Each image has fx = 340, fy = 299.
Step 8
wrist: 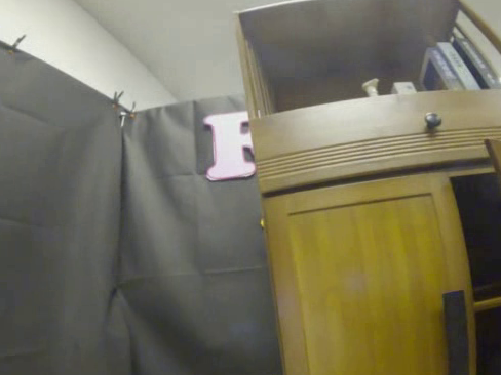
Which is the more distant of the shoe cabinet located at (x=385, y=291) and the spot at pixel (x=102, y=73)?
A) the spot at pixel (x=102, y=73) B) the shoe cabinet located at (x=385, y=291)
A)
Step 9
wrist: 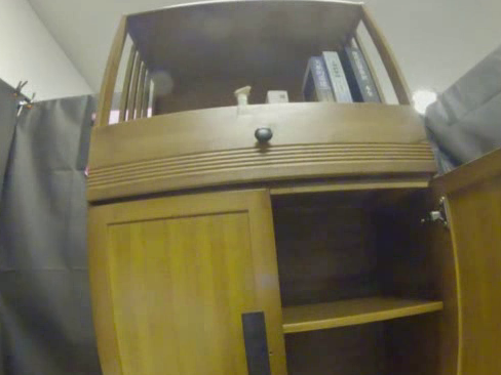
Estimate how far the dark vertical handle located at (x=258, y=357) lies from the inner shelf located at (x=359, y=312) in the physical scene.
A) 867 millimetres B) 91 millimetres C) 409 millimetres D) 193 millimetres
D)
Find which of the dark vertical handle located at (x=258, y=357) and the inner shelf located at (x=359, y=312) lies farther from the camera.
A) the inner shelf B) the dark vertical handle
A)
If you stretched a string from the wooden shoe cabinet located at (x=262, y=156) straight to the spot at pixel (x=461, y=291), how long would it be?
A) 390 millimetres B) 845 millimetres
A)
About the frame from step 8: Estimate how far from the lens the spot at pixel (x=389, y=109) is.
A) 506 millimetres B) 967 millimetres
A)
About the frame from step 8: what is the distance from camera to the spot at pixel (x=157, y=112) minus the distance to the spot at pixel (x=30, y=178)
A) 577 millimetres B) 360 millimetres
A)
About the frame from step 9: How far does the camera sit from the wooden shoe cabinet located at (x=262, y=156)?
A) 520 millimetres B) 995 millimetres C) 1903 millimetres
A)
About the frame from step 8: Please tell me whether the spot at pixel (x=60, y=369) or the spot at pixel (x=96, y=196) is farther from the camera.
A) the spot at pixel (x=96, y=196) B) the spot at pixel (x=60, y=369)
A)
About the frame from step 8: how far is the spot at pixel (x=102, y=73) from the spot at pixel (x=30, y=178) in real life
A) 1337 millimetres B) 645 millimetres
A)
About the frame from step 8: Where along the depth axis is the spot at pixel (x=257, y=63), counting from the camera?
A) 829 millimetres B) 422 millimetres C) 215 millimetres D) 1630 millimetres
A)
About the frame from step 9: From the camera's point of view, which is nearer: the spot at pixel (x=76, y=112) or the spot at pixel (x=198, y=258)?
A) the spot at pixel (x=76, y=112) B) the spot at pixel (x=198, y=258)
B)
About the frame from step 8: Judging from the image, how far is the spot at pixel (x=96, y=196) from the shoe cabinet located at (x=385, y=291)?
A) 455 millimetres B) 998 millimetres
B)
